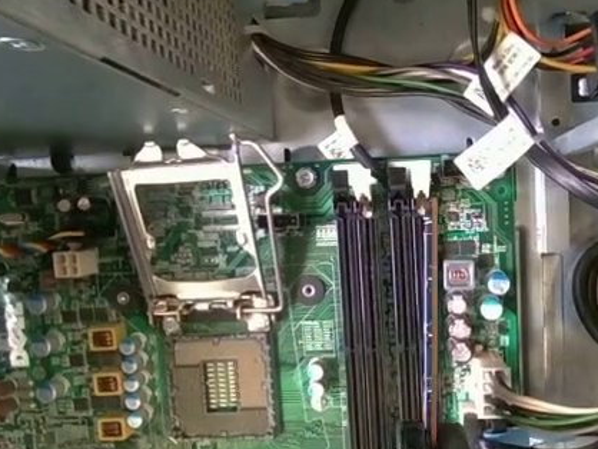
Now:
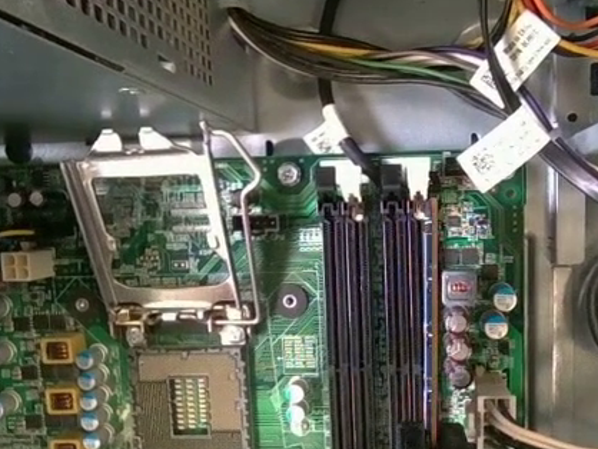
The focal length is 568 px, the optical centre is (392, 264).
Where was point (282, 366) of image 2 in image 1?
[303, 349]
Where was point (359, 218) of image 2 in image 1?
[369, 215]
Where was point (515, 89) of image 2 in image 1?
[503, 99]
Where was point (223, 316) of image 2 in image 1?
[250, 305]
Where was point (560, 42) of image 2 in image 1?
[540, 58]
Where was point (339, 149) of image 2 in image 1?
[350, 154]
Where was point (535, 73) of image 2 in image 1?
[521, 85]
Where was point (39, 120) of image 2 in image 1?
[92, 136]
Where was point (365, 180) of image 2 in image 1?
[374, 182]
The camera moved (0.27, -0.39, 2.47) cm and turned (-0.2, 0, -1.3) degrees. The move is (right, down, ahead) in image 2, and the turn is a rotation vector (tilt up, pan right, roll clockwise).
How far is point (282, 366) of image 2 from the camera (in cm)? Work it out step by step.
Same point in image 1: (303, 349)
Lens distortion: small
Corrected for the turn = (303, 349) rotated by (0.2, 0, 1.3) degrees = (301, 345)
Disparity in y = 345 - 366 = -21 px
Pixels from centre = 345 - 264 = 81 px
Depth = (focal length × move down - pixels from centre × move ahead) / disparity = (568 × (-0.39) - 81 × 2.47) / (-21) = (-221.52 - 200.07) / (-21) = -421.59 / (-21) = 20.1 cm
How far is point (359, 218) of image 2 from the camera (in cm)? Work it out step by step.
Same point in image 1: (369, 215)
Lens distortion: small
Corrected for the turn = (369, 215) rotated by (0.2, 0, 1.3) degrees = (370, 212)
Disparity in x = 370 - 359 = 11 px
Pixels from centre = 370 - 392 = -22 px
Depth = (focal length × move right - pixels from centre × move ahead) / disparity = (568 × 0.27 - (-22) × 2.47) / 11 = (153.36 - (-54.34)) / 11 = 207.7 / 11 = 18.9 cm
